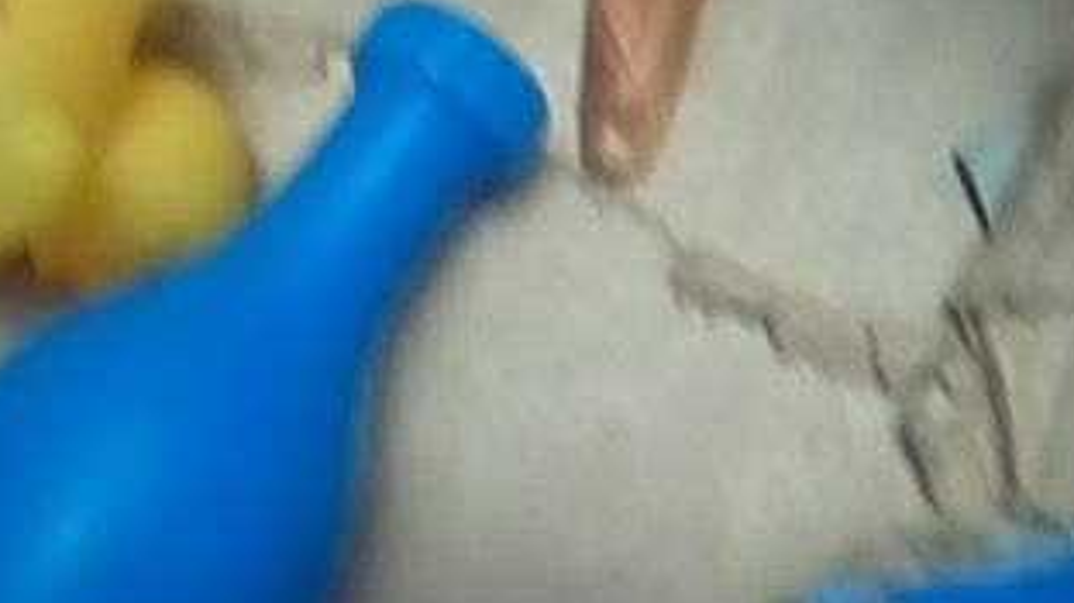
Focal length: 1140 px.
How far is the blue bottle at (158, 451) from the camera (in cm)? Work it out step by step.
True size ≈ 2.8 cm
Edges: (27, 346), (331, 589)
Apparent size = √((331 − 27)² + (589 − 346)²) = 389 px
Depth = focal length × true size / apparent size = 1140 × 2.8 / 389 = 8.2 cm
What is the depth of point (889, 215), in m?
0.107
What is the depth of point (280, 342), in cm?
8.5
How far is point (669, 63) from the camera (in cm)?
10.4
